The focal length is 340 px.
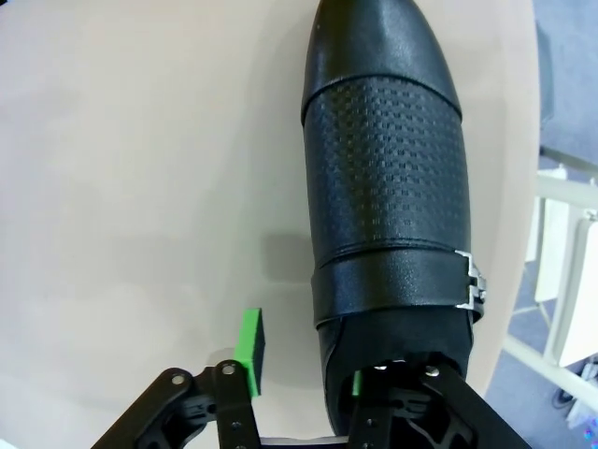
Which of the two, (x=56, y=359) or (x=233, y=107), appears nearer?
(x=233, y=107)

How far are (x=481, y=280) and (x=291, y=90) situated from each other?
0.14 meters

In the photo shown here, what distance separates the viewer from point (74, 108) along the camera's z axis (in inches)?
7.05

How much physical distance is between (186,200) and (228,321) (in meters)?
0.09

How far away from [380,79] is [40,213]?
0.24m

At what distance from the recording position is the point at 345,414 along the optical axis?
11.3 cm

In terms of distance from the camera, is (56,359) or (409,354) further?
(56,359)

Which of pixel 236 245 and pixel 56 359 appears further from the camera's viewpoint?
pixel 56 359

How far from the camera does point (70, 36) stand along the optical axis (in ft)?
0.53

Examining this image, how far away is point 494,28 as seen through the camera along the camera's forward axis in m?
0.16

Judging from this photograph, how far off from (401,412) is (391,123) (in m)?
0.11

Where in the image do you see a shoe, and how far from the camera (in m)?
(389, 205), 0.126 m

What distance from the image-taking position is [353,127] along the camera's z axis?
135 mm

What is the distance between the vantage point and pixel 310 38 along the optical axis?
0.513 feet

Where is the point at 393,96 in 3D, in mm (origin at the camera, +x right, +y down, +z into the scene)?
(40, -57, 133)

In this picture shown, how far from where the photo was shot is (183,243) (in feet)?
0.68

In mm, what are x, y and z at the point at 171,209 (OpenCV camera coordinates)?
(-79, -13, 199)

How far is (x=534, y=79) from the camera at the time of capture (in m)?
0.17
